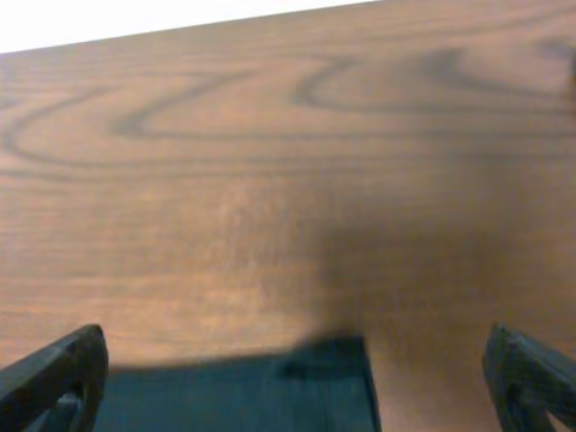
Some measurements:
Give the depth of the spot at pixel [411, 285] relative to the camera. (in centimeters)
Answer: 19.8 cm from the camera.
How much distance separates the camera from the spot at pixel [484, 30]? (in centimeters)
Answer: 25.8 cm or so.
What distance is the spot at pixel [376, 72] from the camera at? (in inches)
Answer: Maybe 10.2 in.
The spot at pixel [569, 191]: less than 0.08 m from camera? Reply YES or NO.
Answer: NO.
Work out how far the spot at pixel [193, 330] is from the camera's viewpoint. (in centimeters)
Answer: Maybe 21.0 cm.
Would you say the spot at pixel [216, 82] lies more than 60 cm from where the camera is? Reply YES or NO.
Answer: NO.
